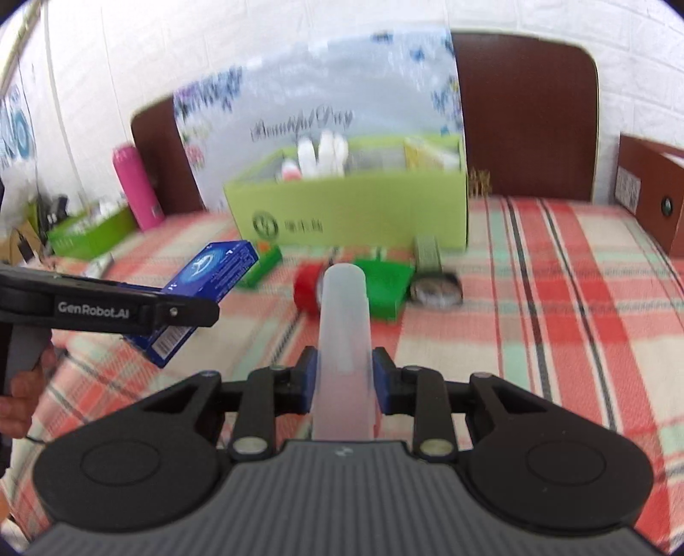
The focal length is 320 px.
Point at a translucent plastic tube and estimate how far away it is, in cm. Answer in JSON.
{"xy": [343, 333], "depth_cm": 13.9}
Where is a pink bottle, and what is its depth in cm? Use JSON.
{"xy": [137, 186], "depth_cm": 54.4}
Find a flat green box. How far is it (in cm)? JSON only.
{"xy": [380, 286], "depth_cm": 26.9}
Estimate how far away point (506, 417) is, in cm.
6.2
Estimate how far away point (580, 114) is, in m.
0.306
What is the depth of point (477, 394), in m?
0.079
